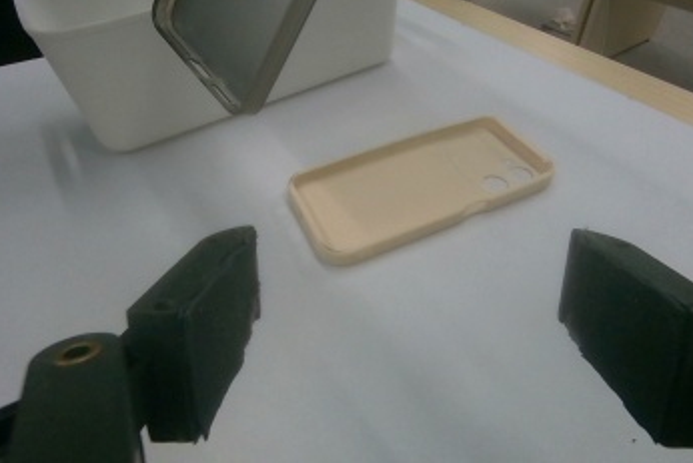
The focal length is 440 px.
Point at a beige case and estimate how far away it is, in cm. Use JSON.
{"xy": [417, 187], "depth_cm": 29.2}
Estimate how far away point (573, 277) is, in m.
0.094
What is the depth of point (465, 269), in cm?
24.5
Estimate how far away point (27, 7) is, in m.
0.298
